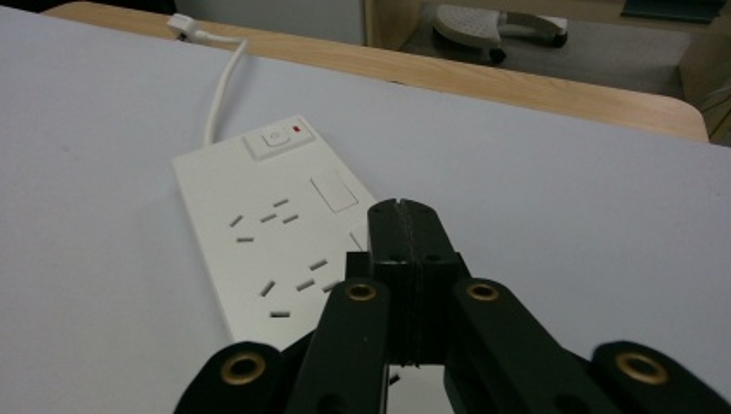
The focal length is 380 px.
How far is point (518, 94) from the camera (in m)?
0.33
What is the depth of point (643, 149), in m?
0.24
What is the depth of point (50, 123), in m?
0.29
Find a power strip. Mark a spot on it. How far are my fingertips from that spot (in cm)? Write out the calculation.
Where the fingertips would meet: pixel (394, 228), depth ≈ 11.2 cm
Power strip: pixel (262, 237), depth ≈ 17.5 cm
Ahead = object depth - fingertip depth = 17.5 - 11.2 = 6.3 cm
Right of the fingertips ≈ -5.6 cm
Down from the fingertips ≈ 0.8 cm
Straight-line distance = √(ahead² + right² + down²) = √(6.3² + (-5.6)² + 0.8²) = 8.5 cm
